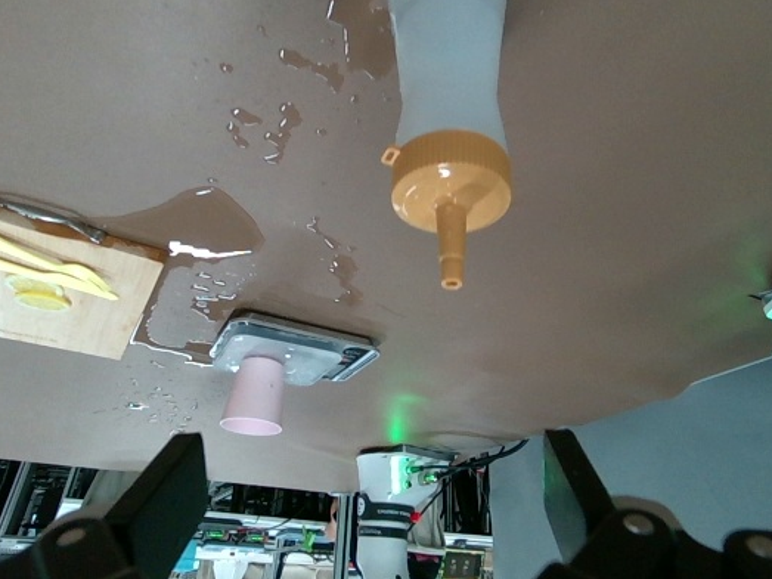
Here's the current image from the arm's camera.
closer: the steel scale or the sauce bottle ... the sauce bottle
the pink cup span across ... 0.063 m
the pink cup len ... 0.098 m
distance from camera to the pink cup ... 0.697 m
